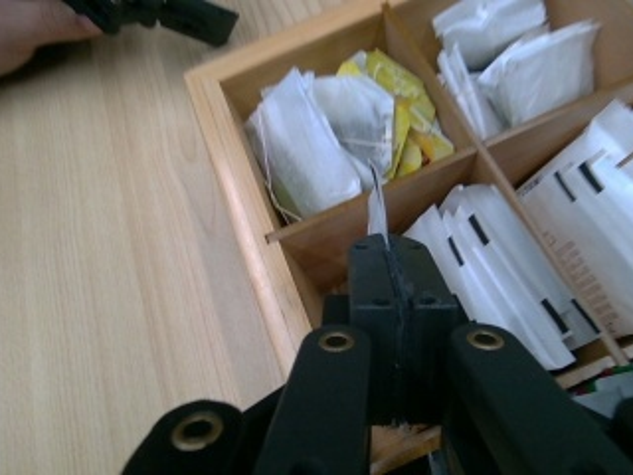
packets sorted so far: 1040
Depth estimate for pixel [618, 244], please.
around 11.0 centimeters

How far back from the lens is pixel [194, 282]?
around 22.0 centimeters

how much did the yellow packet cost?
can't tell from a photo

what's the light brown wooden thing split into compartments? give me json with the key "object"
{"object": "wooden box"}

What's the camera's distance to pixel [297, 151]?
around 15.3 centimeters

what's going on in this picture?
a black gripper is reaching into a divided wooden box of white and yellow packets on a light wood surface, with part of a hand at the upper left.

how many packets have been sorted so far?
1040 packets

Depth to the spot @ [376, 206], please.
around 12.9 centimeters

